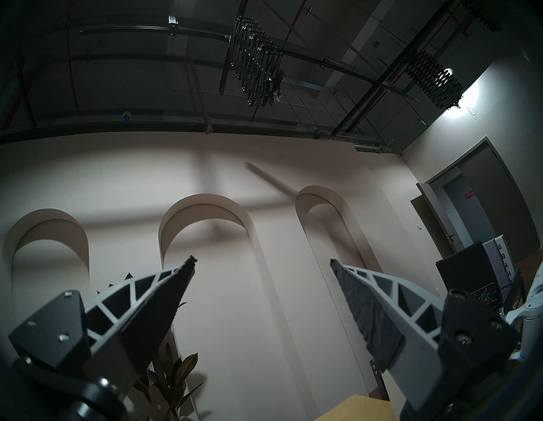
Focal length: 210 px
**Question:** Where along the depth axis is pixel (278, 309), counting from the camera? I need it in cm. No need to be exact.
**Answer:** Approximately 161 centimeters.

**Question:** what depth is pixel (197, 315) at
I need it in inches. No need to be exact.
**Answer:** Approximately 59 inches.

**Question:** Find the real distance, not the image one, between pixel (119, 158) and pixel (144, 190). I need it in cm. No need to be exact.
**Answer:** Approximately 41 centimeters.

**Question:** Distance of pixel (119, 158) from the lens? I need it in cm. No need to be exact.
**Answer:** Approximately 169 centimeters.

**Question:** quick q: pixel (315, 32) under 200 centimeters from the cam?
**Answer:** No.

